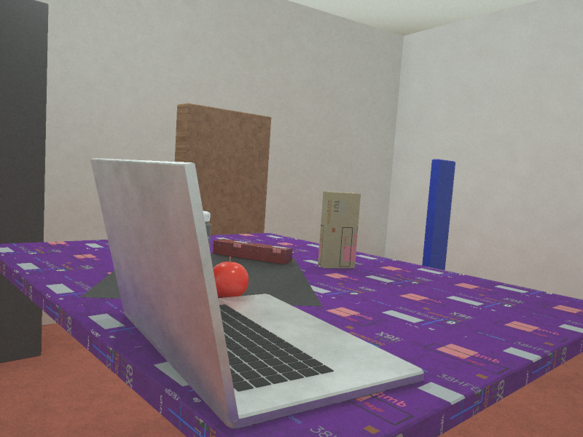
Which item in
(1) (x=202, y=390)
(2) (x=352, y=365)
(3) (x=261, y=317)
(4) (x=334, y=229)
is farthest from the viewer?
(4) (x=334, y=229)

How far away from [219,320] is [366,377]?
195 mm

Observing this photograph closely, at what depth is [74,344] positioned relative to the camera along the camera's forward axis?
7.807 ft

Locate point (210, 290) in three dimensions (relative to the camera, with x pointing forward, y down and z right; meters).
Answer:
(0.370, 0.055, -0.062)

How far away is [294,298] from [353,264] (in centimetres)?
34.8

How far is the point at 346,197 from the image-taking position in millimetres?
1121

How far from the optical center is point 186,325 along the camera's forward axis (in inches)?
17.16

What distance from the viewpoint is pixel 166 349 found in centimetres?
51.8

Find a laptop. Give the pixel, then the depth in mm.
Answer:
(186, 313), 425 mm

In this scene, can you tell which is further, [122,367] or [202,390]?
[122,367]

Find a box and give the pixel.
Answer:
(253, 250)

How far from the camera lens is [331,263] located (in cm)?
112.7

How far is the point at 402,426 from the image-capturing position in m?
0.42

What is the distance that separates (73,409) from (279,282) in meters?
1.25

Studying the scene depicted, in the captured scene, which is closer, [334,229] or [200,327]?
[200,327]

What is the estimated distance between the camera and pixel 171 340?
1.613ft

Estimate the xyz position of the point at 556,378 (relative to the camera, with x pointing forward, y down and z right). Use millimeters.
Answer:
(2360, 782, 1295)

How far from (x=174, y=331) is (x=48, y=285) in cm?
44.8

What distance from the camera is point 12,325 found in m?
2.12
